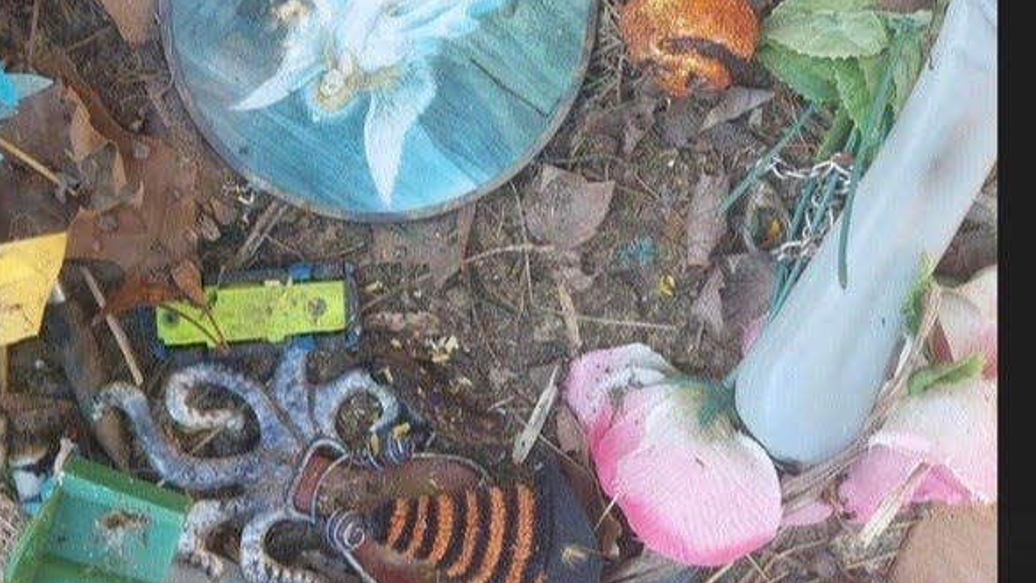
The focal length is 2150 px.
The white plastic vase seen at <888, 228> sits 0.798 metres from the camera.
